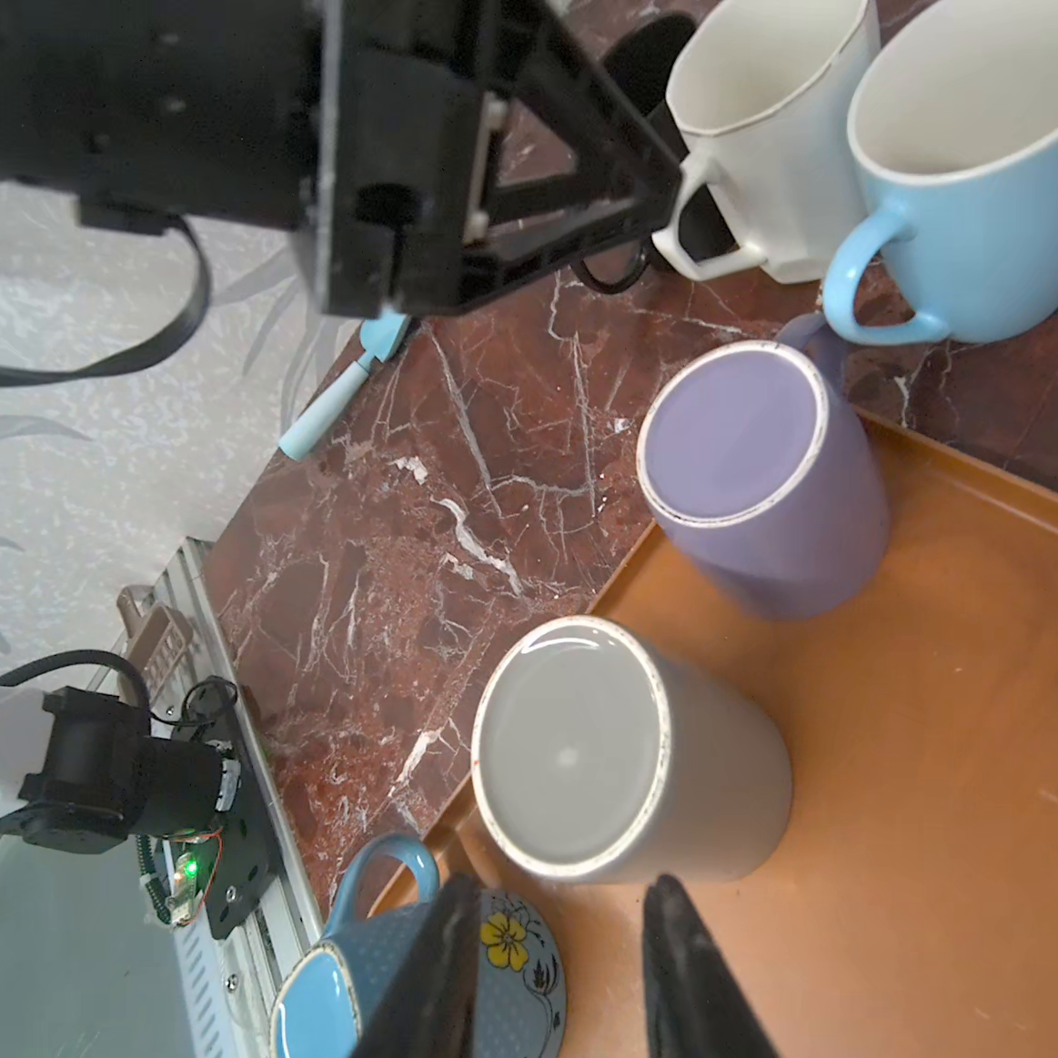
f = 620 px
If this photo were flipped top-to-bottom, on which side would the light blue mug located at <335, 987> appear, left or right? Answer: left
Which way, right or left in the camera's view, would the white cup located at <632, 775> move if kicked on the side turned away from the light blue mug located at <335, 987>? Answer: left
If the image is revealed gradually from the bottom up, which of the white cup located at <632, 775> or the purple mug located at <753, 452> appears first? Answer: the white cup
